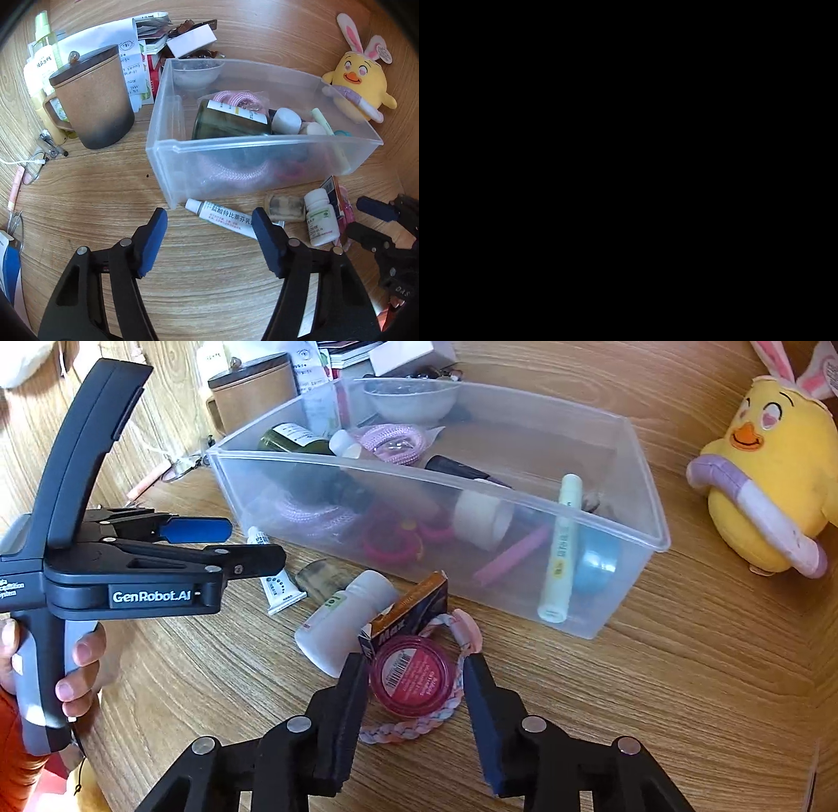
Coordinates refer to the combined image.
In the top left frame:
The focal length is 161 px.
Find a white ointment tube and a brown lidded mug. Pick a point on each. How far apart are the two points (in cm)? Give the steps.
White ointment tube: pixel (225, 216), depth ~ 12.2 cm
Brown lidded mug: pixel (92, 97), depth ~ 11.7 cm
Difference in the image plane ~ 17.0 cm
Depth difference = 12.2 - 11.7 = 0.5 cm
Total distance = sqrt(difference in the image plane**2 + depth difference**2) = sqrt(17.0**2 + 0.5**2) = 17.0 cm
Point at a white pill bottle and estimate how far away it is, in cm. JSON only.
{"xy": [320, 220], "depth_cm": 10.7}
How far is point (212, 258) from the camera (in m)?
0.113
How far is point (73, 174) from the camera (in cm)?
14.9
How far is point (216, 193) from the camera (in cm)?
13.3
